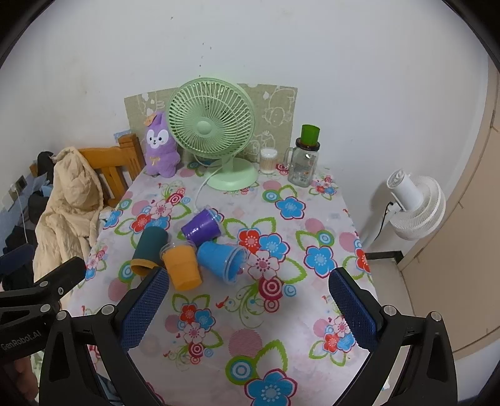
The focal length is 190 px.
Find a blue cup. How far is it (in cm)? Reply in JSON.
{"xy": [222, 259], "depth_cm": 33.1}
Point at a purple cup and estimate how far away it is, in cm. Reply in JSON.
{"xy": [203, 227], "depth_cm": 39.4}
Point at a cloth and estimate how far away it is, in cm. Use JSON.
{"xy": [271, 336], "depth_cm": 28.9}
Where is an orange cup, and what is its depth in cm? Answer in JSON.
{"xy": [177, 255], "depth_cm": 33.2}
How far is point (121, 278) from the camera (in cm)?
35.0
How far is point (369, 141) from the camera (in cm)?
59.4
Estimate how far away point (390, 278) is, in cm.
107.3
